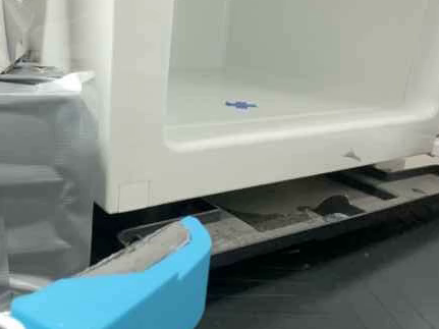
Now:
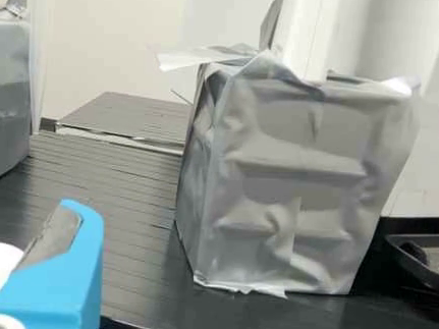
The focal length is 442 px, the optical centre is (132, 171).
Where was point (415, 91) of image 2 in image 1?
[88, 84]
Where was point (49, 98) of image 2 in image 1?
out of view
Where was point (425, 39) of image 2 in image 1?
[102, 28]
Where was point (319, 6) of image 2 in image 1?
out of view
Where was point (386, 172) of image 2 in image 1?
[82, 173]
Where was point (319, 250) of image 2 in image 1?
[40, 265]
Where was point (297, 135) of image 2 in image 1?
out of view
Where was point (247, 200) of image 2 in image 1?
out of view
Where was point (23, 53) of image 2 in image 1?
out of view
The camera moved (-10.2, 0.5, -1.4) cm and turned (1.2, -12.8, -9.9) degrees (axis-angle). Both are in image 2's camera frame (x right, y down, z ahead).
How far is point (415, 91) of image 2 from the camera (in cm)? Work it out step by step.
In image 1: (88, 84)
Lens distortion: too large to triangulate
Depth by eye: about 21.1 cm
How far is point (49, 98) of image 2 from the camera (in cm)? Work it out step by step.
In image 1: out of view, so can't triangulate
Depth by eye: about 113.0 cm
